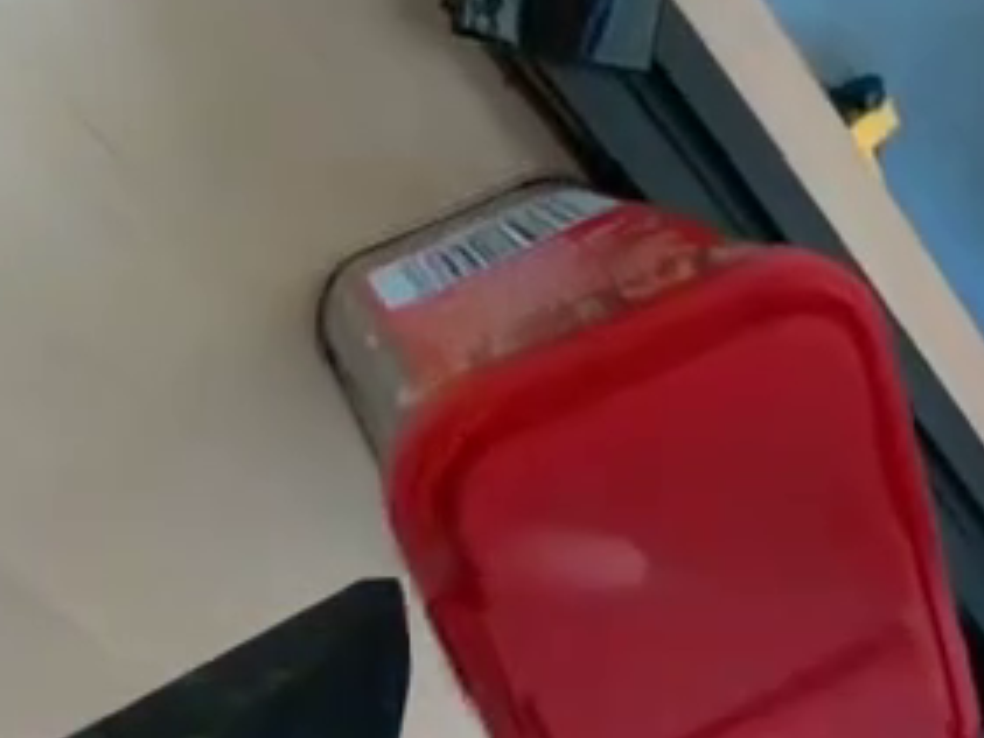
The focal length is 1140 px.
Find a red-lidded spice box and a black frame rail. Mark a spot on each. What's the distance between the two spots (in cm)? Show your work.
Red-lidded spice box: pixel (663, 578), depth ≈ 10.1 cm
Black frame rail: pixel (723, 162), depth ≈ 16.0 cm
Gap in the image plane ≈ 5.3 cm
Depth gap = 16.0 - 10.1 = 5.9 cm
Distance = √(gap in the image plane² + depth gap²) = √(5.3² + 5.9²) = 7.9 cm
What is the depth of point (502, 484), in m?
0.094
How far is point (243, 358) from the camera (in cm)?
16.3
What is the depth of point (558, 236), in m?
0.133
